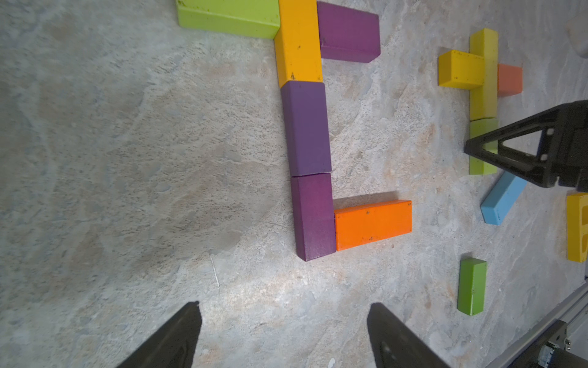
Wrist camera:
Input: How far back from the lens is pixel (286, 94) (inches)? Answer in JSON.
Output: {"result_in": 5.5}
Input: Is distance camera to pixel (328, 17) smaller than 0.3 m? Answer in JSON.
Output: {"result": true}
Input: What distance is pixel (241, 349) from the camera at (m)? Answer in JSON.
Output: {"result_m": 0.146}
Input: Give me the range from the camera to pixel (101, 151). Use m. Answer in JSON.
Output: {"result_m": 0.109}
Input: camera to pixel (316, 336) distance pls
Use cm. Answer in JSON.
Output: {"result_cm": 17.1}
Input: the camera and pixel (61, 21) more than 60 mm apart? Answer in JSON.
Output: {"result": true}
